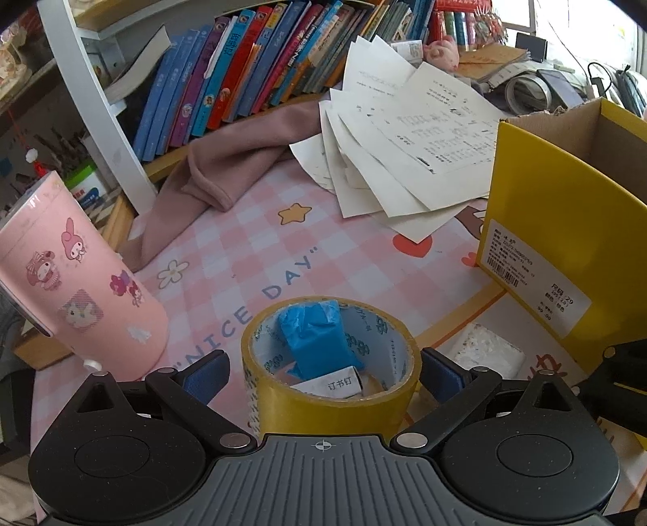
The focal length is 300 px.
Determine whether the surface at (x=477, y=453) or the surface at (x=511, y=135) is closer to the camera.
The surface at (x=477, y=453)
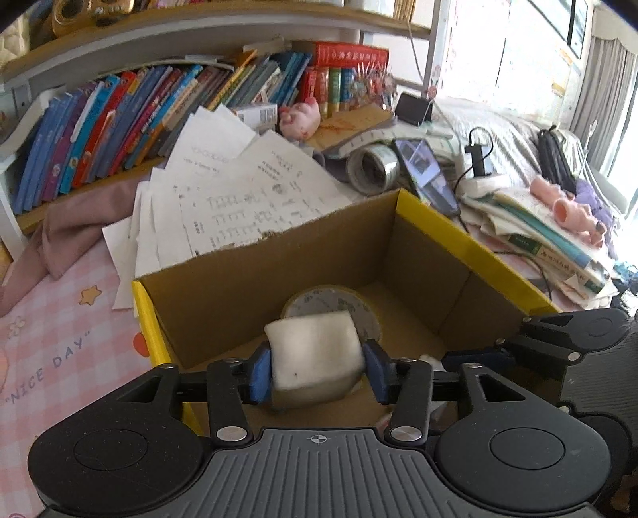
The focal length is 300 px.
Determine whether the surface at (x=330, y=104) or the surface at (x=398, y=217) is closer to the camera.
The surface at (x=398, y=217)
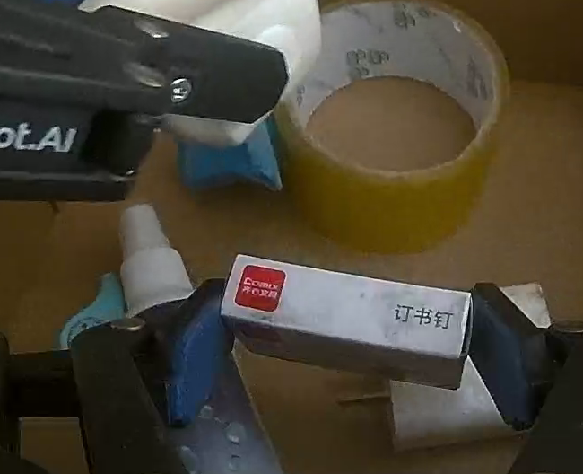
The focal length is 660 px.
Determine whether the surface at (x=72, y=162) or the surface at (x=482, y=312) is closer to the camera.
The surface at (x=72, y=162)
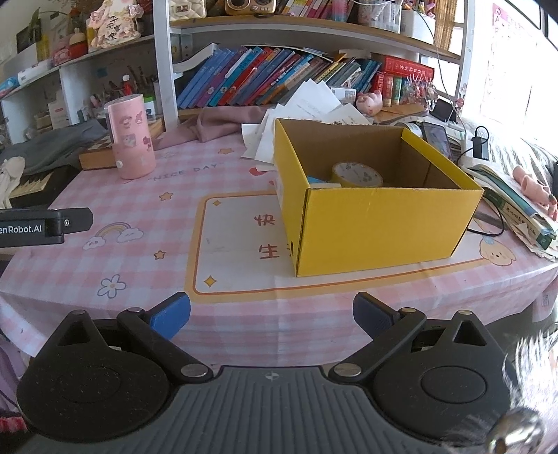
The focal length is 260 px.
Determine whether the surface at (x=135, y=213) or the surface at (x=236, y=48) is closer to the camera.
The surface at (x=135, y=213)
